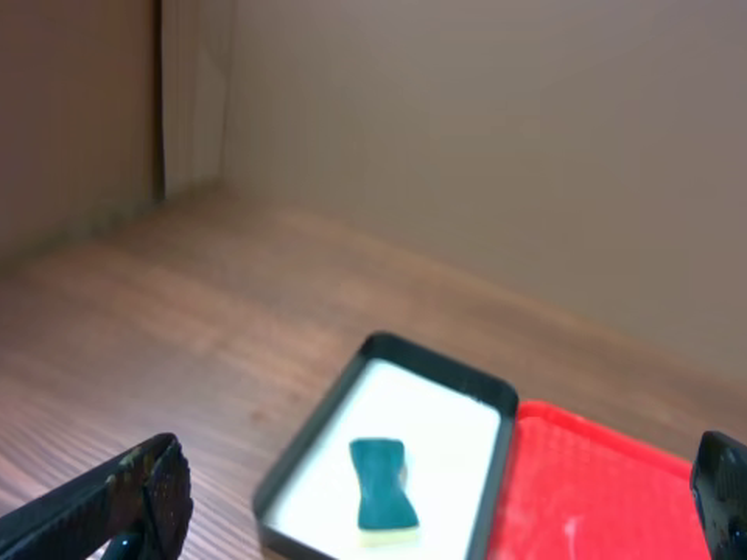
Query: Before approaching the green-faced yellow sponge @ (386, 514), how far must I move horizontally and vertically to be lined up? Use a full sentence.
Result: For a straight-on approach to the green-faced yellow sponge @ (386, 514), shift the end effector 4.5 centimetres left and 28.6 centimetres down.
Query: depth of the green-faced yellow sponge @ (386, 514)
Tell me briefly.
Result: The depth of the green-faced yellow sponge @ (386, 514) is 41.9 centimetres.
